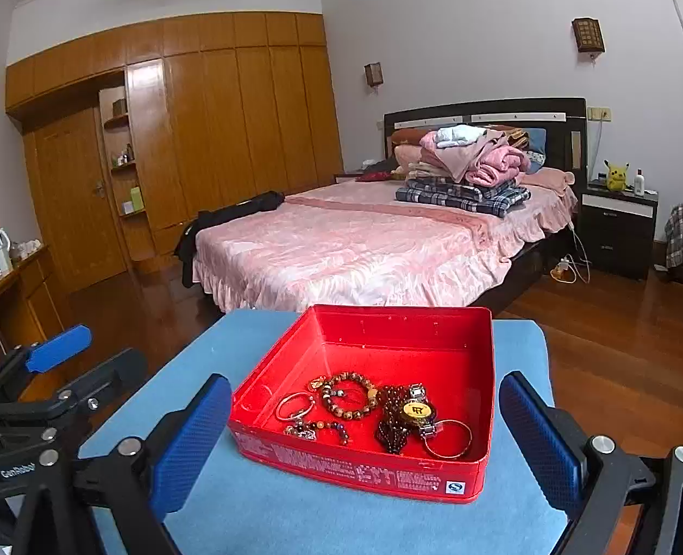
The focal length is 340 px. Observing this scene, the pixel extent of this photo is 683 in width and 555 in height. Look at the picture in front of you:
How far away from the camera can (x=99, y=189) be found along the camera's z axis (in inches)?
104.58

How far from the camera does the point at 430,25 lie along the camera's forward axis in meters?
2.17

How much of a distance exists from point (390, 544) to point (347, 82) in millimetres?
3873

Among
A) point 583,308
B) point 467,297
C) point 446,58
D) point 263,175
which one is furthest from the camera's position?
point 263,175

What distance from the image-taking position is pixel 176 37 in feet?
7.61

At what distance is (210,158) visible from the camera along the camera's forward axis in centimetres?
292.9

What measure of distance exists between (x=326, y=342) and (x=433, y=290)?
0.61 metres

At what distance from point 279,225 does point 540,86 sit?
1962mm

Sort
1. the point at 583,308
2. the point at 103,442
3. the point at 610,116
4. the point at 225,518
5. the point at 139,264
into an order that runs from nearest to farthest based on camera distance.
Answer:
the point at 225,518, the point at 103,442, the point at 583,308, the point at 610,116, the point at 139,264

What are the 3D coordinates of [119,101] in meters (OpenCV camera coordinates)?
(-2.132, -1.648, 2.317)

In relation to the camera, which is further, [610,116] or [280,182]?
[280,182]

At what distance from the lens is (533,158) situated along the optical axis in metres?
1.78

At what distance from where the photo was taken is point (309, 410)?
356mm

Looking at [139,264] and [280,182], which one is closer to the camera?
[139,264]

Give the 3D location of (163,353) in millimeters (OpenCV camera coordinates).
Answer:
(-963, 404, 1586)

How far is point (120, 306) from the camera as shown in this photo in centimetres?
227.8

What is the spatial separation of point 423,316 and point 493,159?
3.456 feet

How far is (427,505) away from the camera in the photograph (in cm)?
22.6

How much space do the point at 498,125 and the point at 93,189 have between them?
12.066ft

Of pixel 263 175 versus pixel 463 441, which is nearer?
pixel 463 441

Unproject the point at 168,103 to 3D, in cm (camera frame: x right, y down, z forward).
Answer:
(-165.6, -162.3, 252.2)

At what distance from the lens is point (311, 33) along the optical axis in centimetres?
309.7

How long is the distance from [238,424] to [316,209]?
1.49 metres
